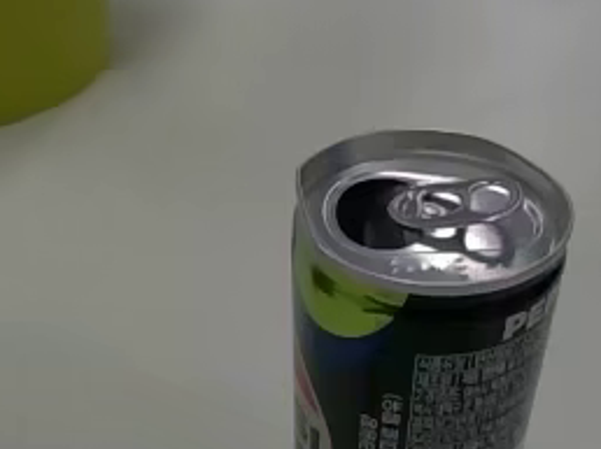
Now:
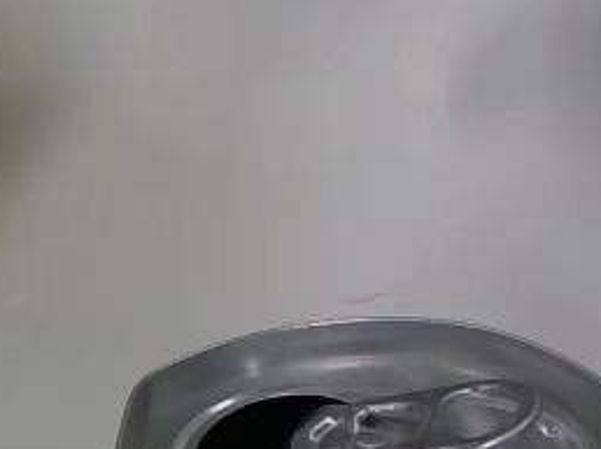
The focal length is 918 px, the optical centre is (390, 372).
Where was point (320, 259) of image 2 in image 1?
[432, 85]
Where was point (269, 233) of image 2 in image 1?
[382, 73]
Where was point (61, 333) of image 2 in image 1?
[215, 147]
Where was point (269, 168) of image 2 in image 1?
[373, 32]
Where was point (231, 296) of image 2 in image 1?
[358, 114]
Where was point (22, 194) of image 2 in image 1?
[163, 65]
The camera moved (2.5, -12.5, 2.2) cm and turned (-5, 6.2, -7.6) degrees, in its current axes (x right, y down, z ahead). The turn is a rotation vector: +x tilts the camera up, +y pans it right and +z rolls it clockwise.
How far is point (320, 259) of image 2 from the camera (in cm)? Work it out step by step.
Same point in image 1: (432, 85)
Lens distortion: small
Without the rotation = (432, 85) rotated by (5, -6.2, 7.6) degrees = (377, -3)
Disparity in y = -3 - 259 = -262 px
Pixels from centre = -3 - 372 = -375 px
Depth = (focal length · move down - pixels from centre · move ahead) / disparity = (918 · (-12.5) - (-375) · 2.2) / (-262) = (-11475 - (-825)) / (-262) = -10650 / (-262) = 40.6 cm
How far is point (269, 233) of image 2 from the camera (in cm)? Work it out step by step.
Same point in image 1: (382, 73)
Lens distortion: small
Without the rotation = (382, 73) rotated by (5, -6.2, 7.6) degrees = (327, -25)
Disparity in y = -25 - 233 = -258 px
Pixels from centre = -25 - 372 = -397 px
Depth = (focal length · move down - pixels from centre · move ahead) / disparity = (918 · (-12.5) - (-397) · 2.2) / (-258) = (-11475 - (-873.4)) / (-258) = -10601.6 / (-258) = 41.1 cm
